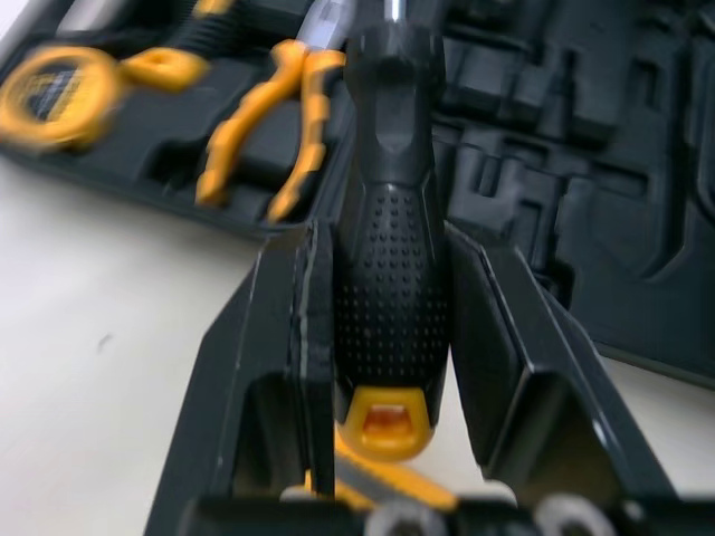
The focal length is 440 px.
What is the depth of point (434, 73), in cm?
8.8
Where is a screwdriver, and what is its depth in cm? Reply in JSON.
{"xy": [393, 285], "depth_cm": 7.6}
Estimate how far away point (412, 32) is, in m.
0.09
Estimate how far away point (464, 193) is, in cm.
20.3
